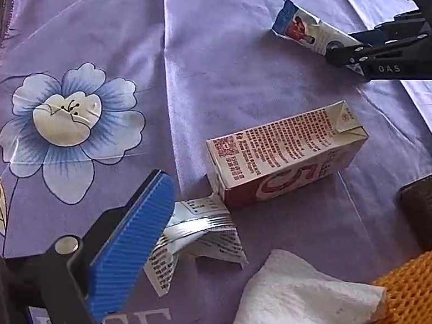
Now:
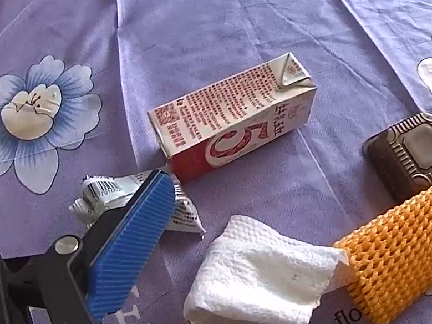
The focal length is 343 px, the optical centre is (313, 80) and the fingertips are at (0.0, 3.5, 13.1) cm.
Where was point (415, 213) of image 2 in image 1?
out of view
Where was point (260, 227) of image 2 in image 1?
[300, 262]
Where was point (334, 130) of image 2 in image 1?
[371, 177]
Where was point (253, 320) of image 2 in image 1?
out of view
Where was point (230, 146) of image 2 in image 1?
[279, 183]
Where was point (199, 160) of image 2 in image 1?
[250, 194]
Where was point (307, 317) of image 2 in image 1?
out of view
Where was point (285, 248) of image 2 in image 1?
[330, 284]
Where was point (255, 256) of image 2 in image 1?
[303, 290]
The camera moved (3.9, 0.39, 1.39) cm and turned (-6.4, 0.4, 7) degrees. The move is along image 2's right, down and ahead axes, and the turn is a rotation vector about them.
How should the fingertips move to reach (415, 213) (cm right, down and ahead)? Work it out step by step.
Match in image 1: out of view, so can't triangulate
Estimated depth ≈ 21.2 cm
Right of the camera ≈ 6.9 cm
Down from the camera ≈ 9.1 cm
Offset = (right, down, depth) − fingertips = (6.9, 9.1, 21.2) − (0.0, 3.5, 13.1) = (6.9, 5.6, 8.1) cm
Between the fingers? no
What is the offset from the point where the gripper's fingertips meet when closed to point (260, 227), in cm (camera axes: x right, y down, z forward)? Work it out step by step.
Match in image 1: (300, 262)
Lens distortion: too large to triangulate
Estimated depth ≈ 21.5 cm
Right of the camera ≈ -3.6 cm
Down from the camera ≈ 10.0 cm
Offset = (right, down, depth) − fingertips = (-3.6, 10.0, 21.5) − (0.0, 3.5, 13.1) = (-3.6, 6.5, 8.4) cm
Between the fingers? no
